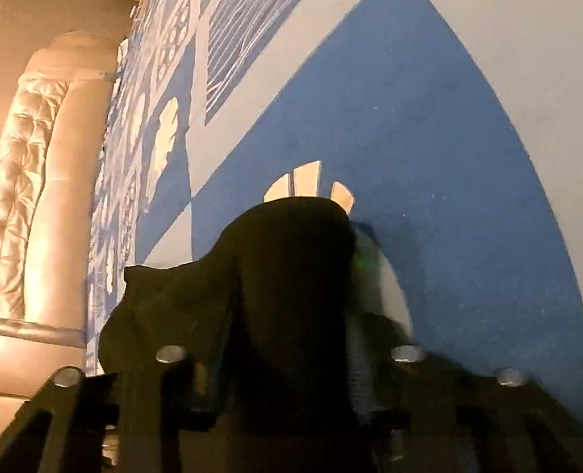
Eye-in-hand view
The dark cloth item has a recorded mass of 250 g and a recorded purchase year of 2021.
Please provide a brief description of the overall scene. The photograph shows a close view of a bed covered with a blue and pale patterned fabric, on which a dark, crumpled cloth item is lying. A cream, tufted padded surface is visible at the left. Dark gripper parts, somewhat blurred, appear along the bottom edge.
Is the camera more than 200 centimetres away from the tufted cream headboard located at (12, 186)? no
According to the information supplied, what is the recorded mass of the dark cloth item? 250 g
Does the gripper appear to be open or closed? The gripper appears to be open.
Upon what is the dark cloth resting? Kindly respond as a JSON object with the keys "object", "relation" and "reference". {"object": "dark cloth", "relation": "on", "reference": "blue and pale patterned fabric"}
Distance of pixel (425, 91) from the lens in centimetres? 10.5 centimetres
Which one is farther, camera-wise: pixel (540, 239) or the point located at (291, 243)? the point located at (291, 243)
